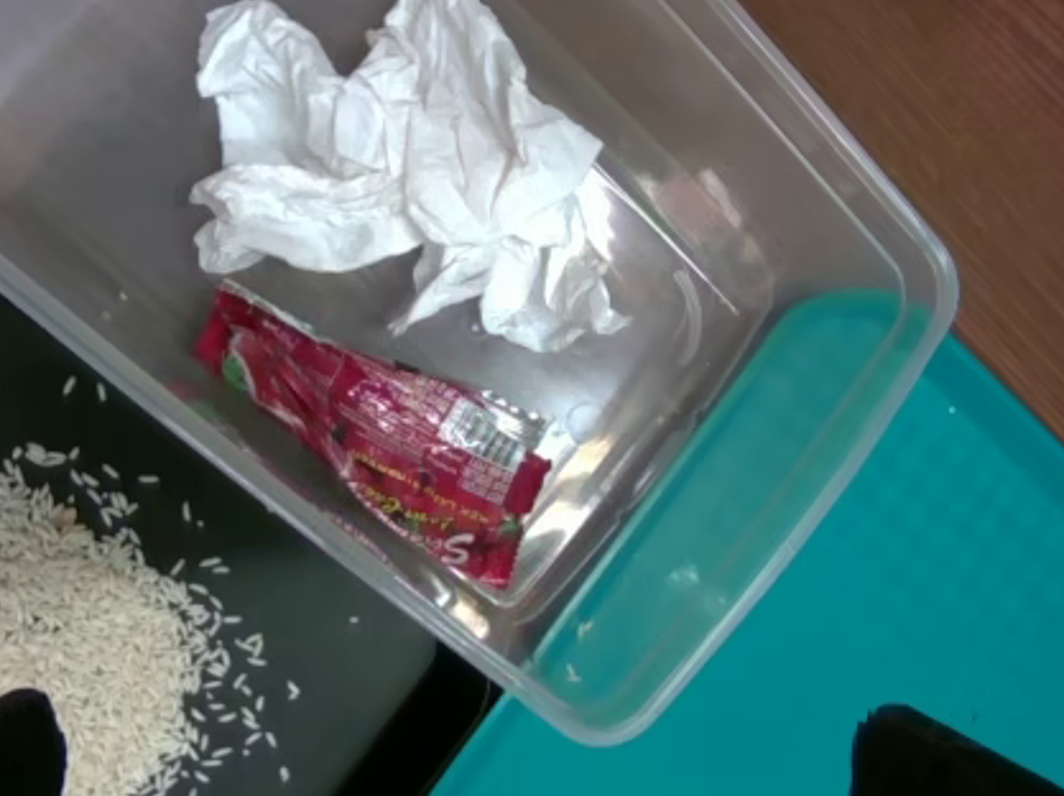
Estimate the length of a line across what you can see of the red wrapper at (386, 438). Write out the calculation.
Actual span ≈ 13.1 cm
Endpoints: (198, 345), (529, 510)
Span in pixels = sqrt((529 - 198)^2 + (510 - 345)^2) = 370 px
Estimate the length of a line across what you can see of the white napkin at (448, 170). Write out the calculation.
Actual span ≈ 13.3 cm
Endpoints: (192, 197), (596, 155)
Span in pixels = sqrt((596 - 192)^2 + (197 - 155)^2) = 406 px
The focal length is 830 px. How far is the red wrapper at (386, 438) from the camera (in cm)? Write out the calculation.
Distance from the camera = focal length * actual span / span in pixels = 830 * 13.1 / 370 = 29.4 cm
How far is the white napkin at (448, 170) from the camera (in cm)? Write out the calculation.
Distance from the camera = focal length * actual span / span in pixels = 830 * 13.3 / 406 = 27.2 cm
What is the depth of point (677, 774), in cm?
35.4
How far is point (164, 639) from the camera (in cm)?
30.2
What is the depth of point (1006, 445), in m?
0.379
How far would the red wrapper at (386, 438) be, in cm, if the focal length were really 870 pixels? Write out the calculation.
Distance from the camera = focal length * actual span / span in pixels = 870 * 13.1 / 370 = 30.8 cm
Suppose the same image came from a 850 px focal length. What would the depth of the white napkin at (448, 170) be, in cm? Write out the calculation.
Distance from the camera = focal length * actual span / span in pixels = 850 * 13.3 / 406 = 27.8 cm
